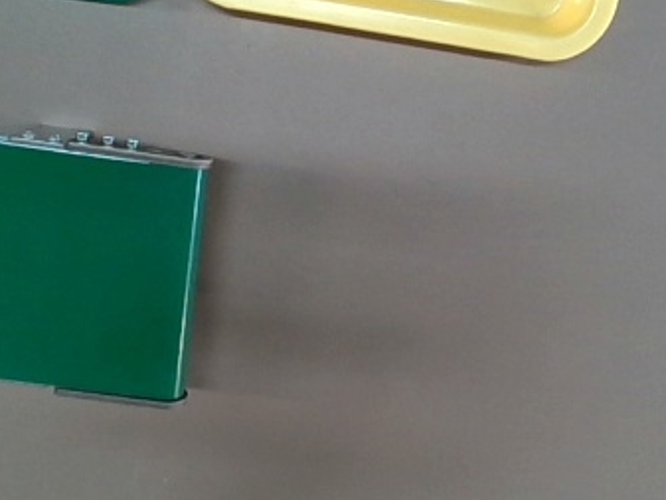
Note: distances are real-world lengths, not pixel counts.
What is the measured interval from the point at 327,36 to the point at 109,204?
0.173 meters

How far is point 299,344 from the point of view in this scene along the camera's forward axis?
1.793 feet

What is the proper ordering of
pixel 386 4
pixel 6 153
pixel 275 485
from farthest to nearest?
pixel 275 485 > pixel 386 4 > pixel 6 153

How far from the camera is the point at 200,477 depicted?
0.573m

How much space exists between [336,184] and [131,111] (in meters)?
0.143

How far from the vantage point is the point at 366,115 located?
0.505 m

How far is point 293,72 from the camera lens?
49.6cm

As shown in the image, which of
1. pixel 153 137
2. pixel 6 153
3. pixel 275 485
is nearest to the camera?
pixel 6 153

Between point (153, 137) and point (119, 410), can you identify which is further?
point (119, 410)

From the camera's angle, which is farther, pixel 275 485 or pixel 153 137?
pixel 275 485

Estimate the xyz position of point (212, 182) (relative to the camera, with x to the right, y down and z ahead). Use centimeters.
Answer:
(-8.1, -4.5, 51.2)

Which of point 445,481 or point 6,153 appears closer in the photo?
point 6,153

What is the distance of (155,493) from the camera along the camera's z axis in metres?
0.575

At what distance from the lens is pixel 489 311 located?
0.545m

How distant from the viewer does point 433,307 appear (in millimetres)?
543

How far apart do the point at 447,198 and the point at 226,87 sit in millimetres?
164

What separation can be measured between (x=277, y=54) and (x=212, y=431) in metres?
0.275

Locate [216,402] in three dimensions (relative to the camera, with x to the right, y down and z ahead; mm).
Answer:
(-86, 112, 556)

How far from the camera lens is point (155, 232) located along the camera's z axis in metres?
0.450

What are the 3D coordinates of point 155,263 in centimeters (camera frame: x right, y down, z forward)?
(-10.7, 0.9, 45.5)

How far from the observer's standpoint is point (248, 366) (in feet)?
1.802

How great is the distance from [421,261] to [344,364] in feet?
0.306

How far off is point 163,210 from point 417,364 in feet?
0.724
